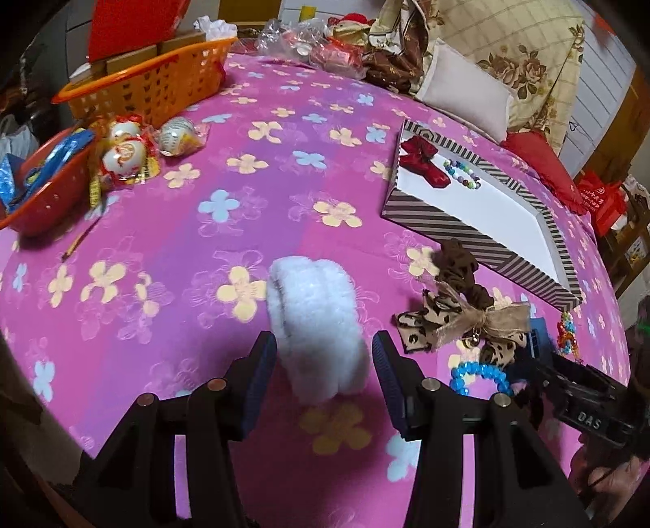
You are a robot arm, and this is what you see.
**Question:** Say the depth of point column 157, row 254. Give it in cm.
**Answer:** 16.6

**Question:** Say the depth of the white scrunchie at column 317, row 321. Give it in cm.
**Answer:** 12.6

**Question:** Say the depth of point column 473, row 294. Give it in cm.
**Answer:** 19.6

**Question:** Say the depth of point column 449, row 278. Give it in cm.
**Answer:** 19.6

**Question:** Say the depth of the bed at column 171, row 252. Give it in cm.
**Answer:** 17.0

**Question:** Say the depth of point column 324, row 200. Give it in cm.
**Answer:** 23.4

